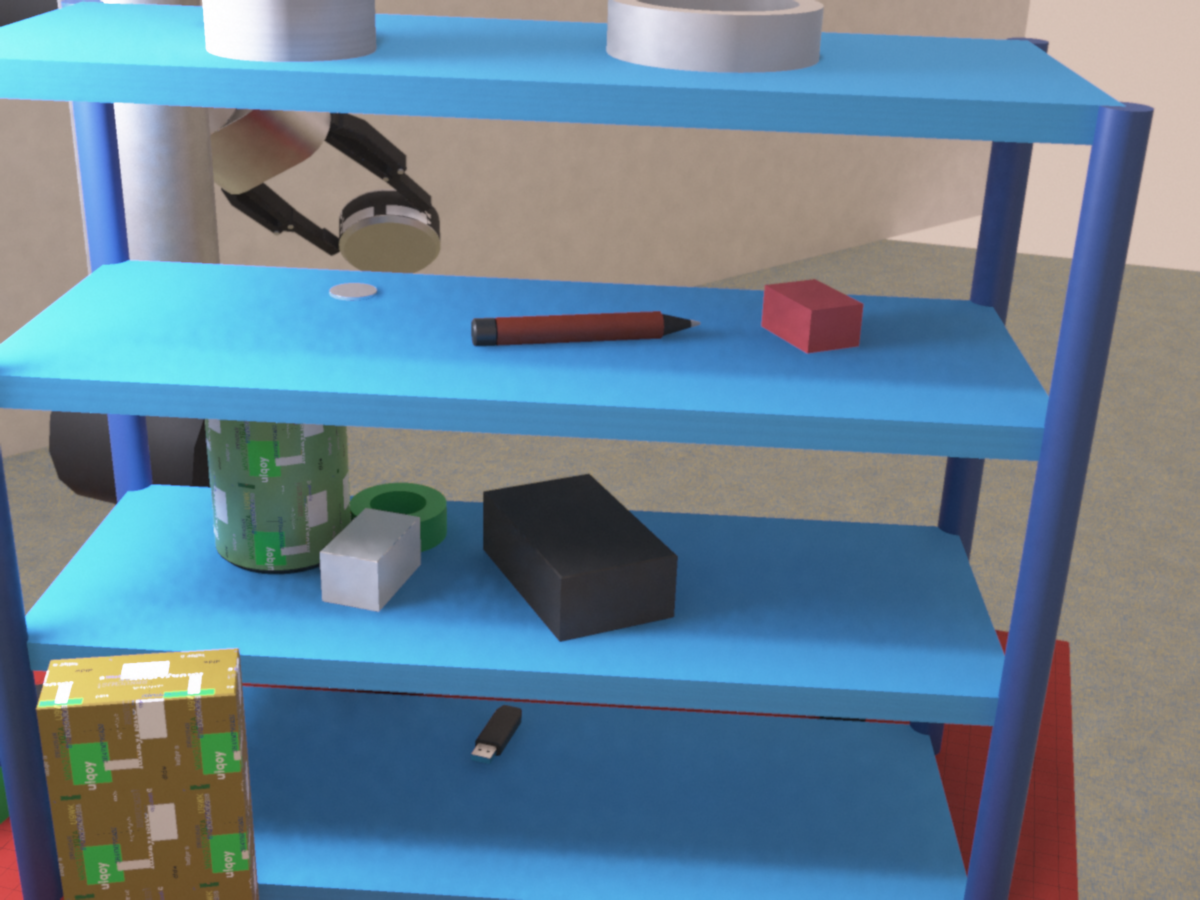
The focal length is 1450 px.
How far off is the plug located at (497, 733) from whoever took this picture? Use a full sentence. The distance between the camera and the plug located at (497, 733) comes out to 878 mm.
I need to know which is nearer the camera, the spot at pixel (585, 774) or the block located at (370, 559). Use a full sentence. Of the spot at pixel (585, 774) and the block located at (370, 559), nearest the camera position is the block located at (370, 559).
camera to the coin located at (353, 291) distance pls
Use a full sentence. The scene depth at the coin located at (353, 291) is 775 mm.
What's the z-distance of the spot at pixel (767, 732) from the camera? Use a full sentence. Seen from the camera, the spot at pixel (767, 732) lies at a depth of 904 mm.
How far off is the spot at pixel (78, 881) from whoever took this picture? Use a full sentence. The photo places the spot at pixel (78, 881) at a depth of 666 mm.
